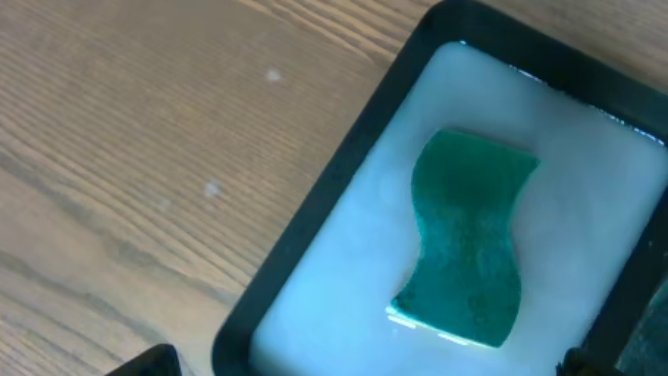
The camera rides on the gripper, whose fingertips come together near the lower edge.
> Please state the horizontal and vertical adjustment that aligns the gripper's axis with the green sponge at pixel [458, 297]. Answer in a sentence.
The alignment correction needed for the green sponge at pixel [458, 297] in the gripper frame is 4.9 cm right and 9.0 cm down.
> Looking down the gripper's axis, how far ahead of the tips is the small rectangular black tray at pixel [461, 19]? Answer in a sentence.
The remaining forward travel before the fingers are even with the small rectangular black tray is 24.7 cm.
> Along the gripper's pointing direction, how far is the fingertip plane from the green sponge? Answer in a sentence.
The remaining forward travel before the fingers are even with the green sponge is 14.2 cm.
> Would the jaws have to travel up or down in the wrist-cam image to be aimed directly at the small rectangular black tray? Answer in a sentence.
From the wrist cam's viewpoint, getting the tool on the small rectangular black tray means going up.
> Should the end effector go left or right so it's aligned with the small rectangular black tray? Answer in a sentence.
In this image, the small rectangular black tray sits on the gripper's right.
